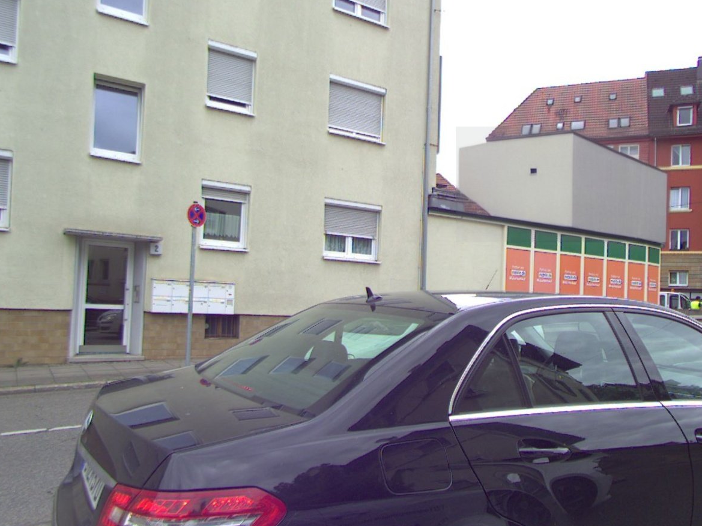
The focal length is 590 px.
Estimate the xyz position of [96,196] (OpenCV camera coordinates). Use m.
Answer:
(-4.90, -1.23, 11.64)

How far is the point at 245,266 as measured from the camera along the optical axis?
43.3 ft

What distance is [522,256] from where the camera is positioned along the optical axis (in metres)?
17.6

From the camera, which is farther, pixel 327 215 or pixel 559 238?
pixel 559 238

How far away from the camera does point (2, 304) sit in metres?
10.9

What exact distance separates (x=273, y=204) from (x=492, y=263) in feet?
22.8

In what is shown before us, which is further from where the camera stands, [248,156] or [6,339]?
[248,156]

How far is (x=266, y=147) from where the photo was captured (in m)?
13.5

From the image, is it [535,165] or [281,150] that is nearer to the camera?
[281,150]

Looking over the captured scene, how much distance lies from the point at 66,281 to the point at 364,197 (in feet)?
22.7

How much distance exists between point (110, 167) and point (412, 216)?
739 centimetres

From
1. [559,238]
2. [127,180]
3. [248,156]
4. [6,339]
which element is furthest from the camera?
[559,238]

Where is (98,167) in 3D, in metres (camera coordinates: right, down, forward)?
(-4.87, -1.77, 11.67)

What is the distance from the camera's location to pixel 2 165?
11.0m

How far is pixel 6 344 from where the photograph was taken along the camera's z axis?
10830mm

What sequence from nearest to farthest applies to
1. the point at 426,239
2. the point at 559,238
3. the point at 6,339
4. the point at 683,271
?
the point at 6,339, the point at 426,239, the point at 559,238, the point at 683,271

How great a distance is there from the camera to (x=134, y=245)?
40.0 ft

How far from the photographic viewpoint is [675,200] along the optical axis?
47095 mm

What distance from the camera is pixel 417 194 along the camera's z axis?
15.6 meters

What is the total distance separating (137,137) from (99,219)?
5.93 feet

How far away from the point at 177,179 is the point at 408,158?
19.8 feet

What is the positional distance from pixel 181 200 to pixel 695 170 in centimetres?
4637

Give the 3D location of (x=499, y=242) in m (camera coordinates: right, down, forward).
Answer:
(4.35, -0.58, 17.19)
